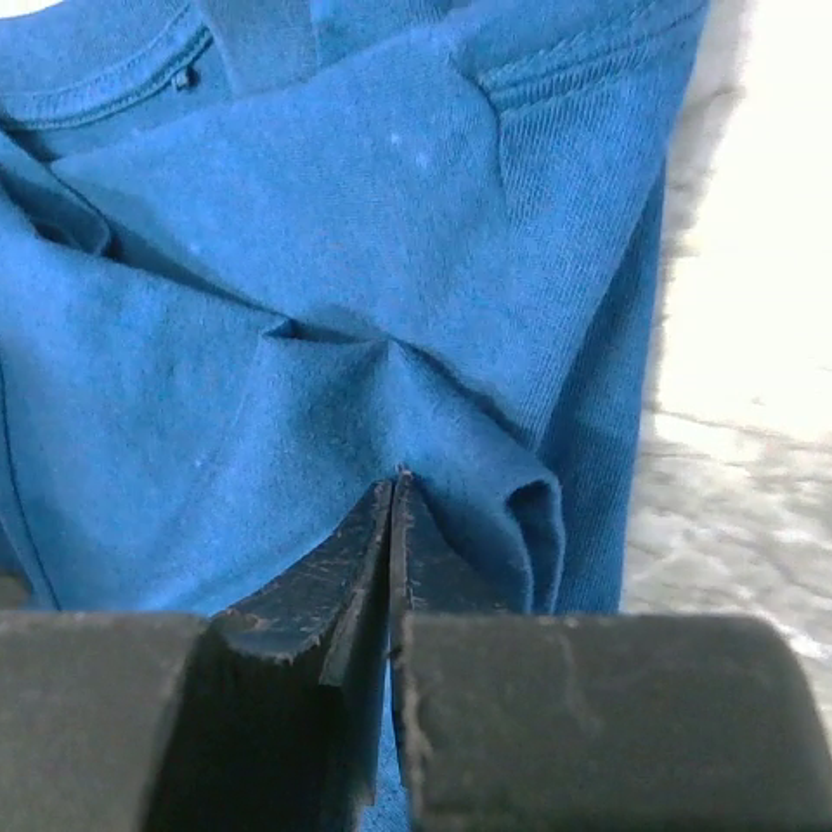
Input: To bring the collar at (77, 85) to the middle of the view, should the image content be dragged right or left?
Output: right
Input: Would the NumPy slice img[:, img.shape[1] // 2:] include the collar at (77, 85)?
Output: no
